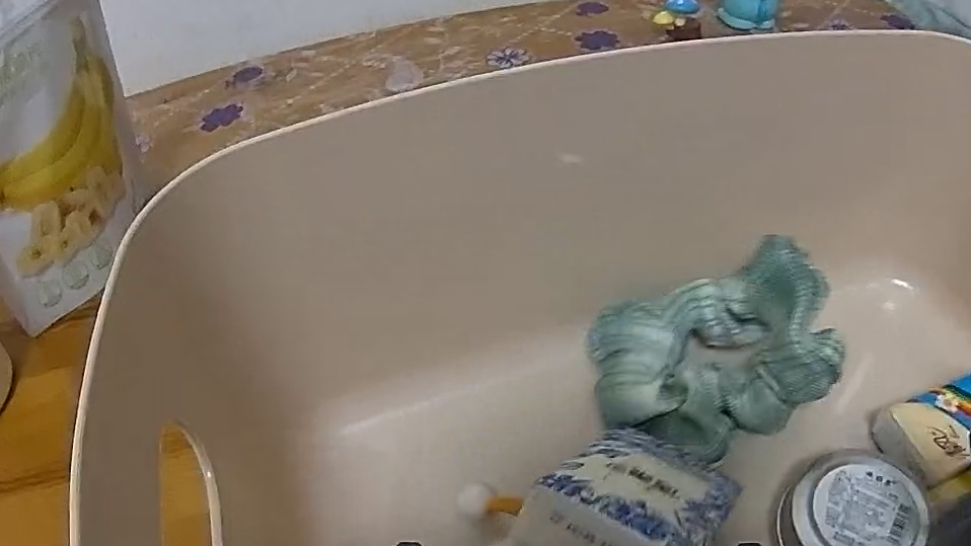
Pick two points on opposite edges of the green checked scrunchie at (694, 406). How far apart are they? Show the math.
Real span ≈ 7.7 cm
Opposite edges: (601, 412), (814, 318)
Span in pixels = √((814 - 601)² + (412 - 318)²) = 233 px
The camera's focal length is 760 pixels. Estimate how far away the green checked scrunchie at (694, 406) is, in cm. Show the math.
Depth = focal length · real span / span in pixels = 760 · 7.7 / 233 = 25.1 cm
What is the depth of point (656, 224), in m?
0.257
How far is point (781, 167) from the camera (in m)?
0.257
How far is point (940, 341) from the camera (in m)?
0.292
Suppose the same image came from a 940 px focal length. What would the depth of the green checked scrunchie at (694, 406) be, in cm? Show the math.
Depth = focal length · real span / span in pixels = 940 · 7.7 / 233 = 31.1 cm
